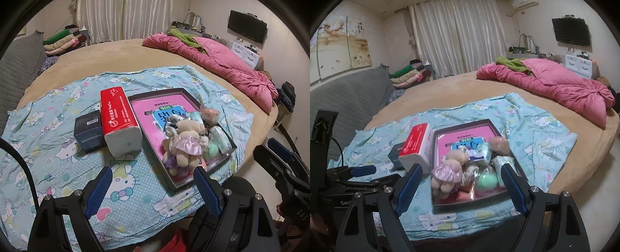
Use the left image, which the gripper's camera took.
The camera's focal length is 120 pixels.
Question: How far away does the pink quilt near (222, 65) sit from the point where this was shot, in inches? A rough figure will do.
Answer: 24

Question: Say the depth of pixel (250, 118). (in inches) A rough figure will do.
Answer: 15

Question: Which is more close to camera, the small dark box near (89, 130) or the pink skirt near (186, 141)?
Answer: pink skirt

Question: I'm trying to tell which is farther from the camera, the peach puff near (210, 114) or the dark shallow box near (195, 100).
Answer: dark shallow box

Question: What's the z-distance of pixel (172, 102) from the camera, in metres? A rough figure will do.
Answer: 0.41

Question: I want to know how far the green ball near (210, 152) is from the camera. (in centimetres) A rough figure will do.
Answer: 25

